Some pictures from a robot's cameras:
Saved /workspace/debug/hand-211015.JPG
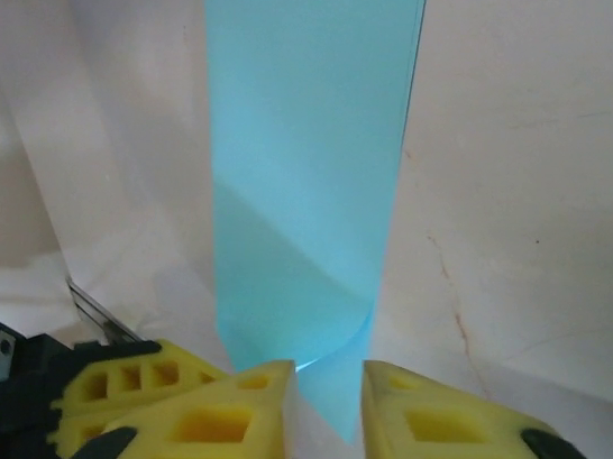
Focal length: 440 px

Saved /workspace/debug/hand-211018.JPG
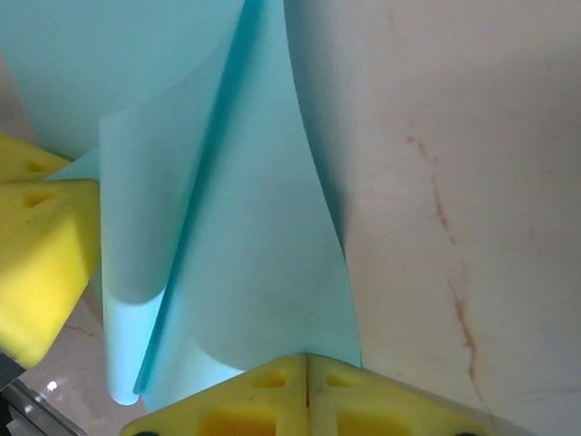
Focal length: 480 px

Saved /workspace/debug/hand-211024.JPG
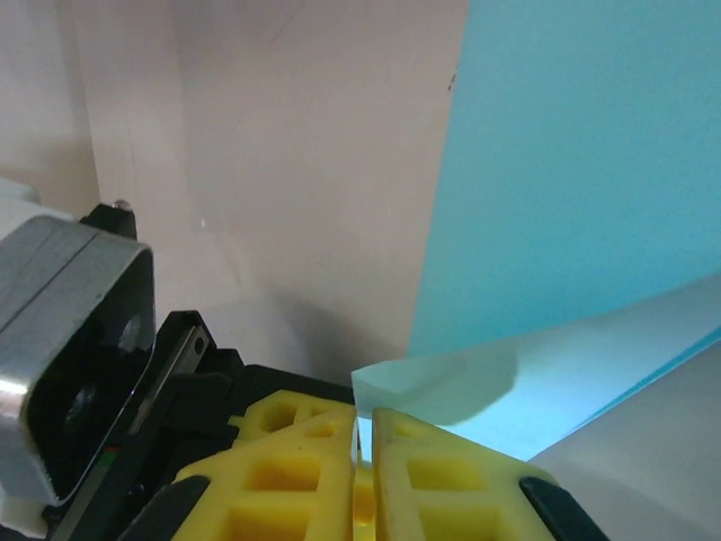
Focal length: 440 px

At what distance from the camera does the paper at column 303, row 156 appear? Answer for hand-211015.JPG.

15.6cm

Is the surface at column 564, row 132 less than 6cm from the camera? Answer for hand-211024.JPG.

no

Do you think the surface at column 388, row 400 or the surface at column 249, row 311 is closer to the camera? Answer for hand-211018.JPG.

the surface at column 388, row 400

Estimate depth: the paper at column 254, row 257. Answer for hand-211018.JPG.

8.8cm

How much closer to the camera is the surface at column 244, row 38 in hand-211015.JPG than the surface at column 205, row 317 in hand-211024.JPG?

13.6cm

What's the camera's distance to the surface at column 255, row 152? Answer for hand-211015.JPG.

17.9cm

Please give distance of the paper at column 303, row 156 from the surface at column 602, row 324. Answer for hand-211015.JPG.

10.2cm

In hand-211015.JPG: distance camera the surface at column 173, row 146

23.9cm

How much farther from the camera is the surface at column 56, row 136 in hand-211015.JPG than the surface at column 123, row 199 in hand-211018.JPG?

36.6cm

